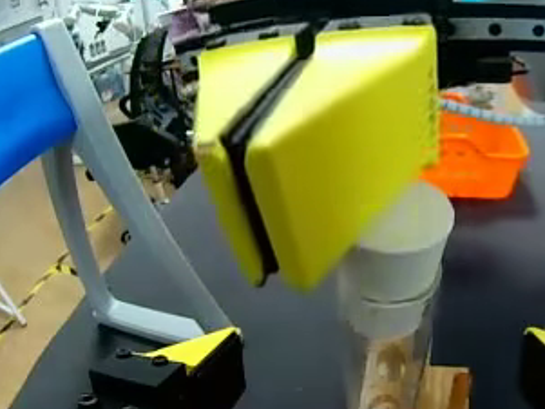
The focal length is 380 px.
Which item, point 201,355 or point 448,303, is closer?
point 201,355

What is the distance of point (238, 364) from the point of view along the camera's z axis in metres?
0.104

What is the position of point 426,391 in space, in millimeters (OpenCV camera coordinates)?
(96, 129, 223)

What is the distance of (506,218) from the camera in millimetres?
372

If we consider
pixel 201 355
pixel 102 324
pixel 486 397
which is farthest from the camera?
pixel 102 324

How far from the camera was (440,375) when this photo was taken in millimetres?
230

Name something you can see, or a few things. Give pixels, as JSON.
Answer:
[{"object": "test tube", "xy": [388, 373]}, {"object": "white stopper", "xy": [406, 248]}]

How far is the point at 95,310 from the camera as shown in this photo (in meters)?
0.352

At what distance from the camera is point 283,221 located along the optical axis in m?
0.063

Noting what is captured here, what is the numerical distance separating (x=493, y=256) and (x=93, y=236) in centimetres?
212.1

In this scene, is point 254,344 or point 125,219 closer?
point 125,219

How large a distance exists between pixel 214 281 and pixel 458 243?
25.4cm

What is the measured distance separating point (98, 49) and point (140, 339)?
3.484 metres

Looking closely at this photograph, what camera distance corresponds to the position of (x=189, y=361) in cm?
8.5

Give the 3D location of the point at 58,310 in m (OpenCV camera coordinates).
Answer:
(-1.032, 0.477, 1.554)

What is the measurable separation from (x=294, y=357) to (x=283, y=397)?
0.038 m

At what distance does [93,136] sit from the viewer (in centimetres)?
21.8

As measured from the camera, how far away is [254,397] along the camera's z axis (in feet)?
0.878
